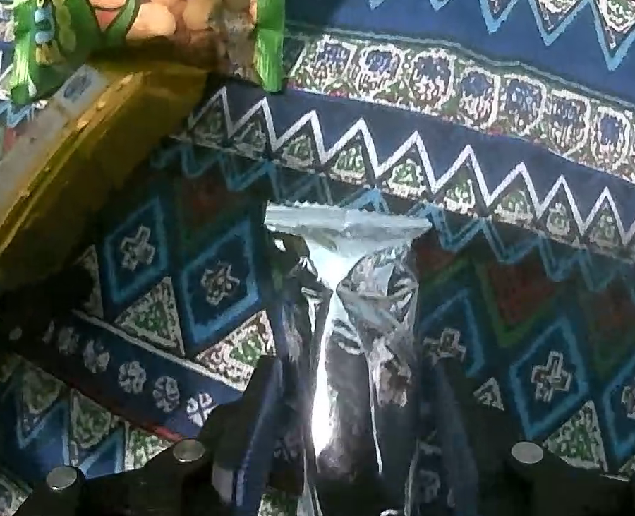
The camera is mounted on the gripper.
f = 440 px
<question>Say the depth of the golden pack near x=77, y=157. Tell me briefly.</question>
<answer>The estimated depth of the golden pack near x=77, y=157 from the camera is 12.6 cm.</answer>
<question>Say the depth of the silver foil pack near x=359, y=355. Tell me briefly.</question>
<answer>The estimated depth of the silver foil pack near x=359, y=355 from the camera is 10.5 cm.</answer>
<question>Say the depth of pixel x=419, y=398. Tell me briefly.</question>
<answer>The estimated depth of pixel x=419, y=398 from the camera is 10.4 cm.</answer>
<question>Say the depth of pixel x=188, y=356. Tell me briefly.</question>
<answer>The estimated depth of pixel x=188, y=356 from the camera is 13.4 cm.</answer>
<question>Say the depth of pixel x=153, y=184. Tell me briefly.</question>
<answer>The estimated depth of pixel x=153, y=184 from the camera is 15.0 cm.</answer>
